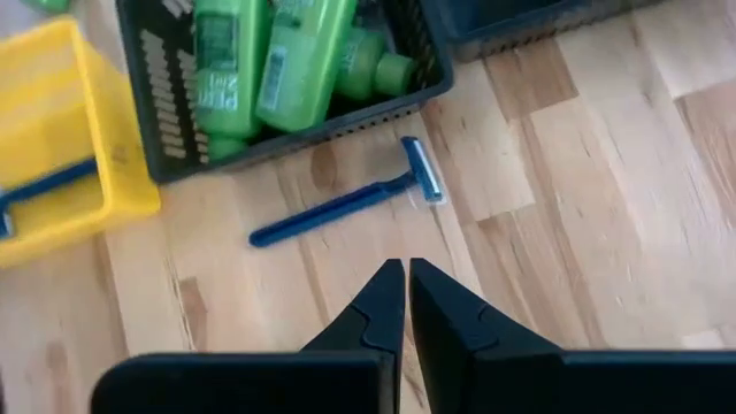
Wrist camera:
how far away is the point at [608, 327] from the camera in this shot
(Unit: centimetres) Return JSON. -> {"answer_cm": 19.4}
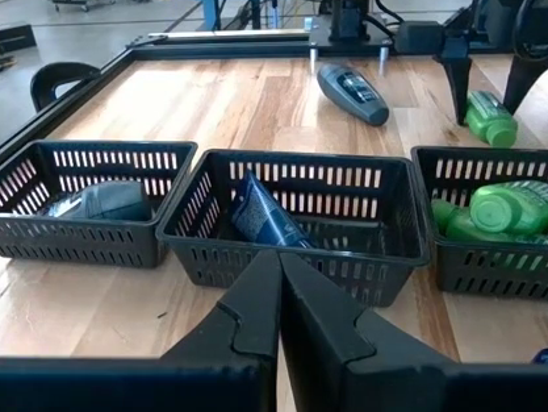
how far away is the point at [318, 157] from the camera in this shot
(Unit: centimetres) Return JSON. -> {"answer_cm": 32.7}
